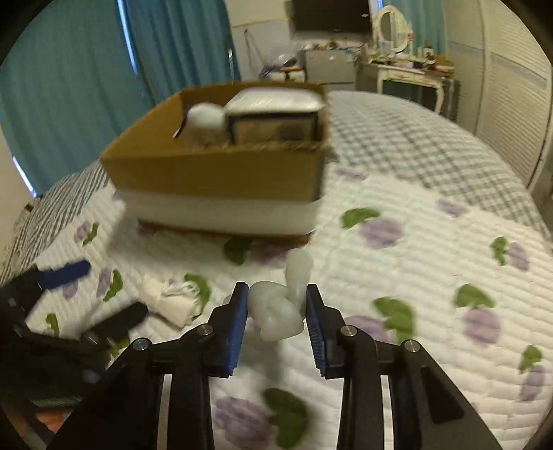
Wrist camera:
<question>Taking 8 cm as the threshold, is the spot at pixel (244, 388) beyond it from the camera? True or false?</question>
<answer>true</answer>
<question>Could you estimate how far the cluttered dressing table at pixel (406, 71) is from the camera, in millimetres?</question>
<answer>1230 mm.</answer>
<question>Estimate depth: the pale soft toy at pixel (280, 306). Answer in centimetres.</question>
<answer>I'd estimate 10.5 cm.</answer>
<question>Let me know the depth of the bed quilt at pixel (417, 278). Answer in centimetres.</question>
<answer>That's 15.8 cm.</answer>
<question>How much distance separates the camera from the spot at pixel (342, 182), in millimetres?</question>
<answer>It's about 266 mm away.</answer>
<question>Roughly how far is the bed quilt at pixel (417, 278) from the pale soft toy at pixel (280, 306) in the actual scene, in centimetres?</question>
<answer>~13.4 cm</answer>
